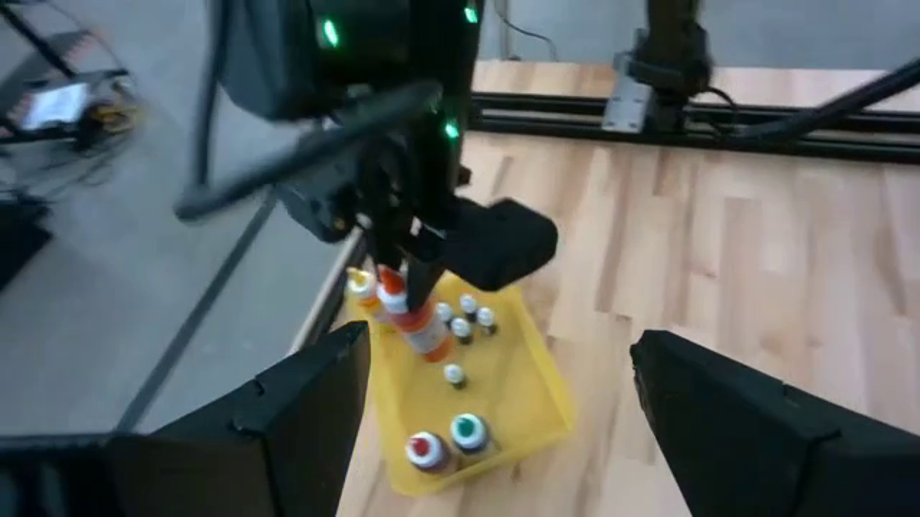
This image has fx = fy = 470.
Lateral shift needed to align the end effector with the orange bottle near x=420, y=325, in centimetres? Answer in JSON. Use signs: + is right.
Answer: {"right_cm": -4.4}
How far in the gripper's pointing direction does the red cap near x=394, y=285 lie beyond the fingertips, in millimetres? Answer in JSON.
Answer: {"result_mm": 206}
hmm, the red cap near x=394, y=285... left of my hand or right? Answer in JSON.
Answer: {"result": "left"}
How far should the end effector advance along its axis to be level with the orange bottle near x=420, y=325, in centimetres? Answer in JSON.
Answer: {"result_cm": 22.1}
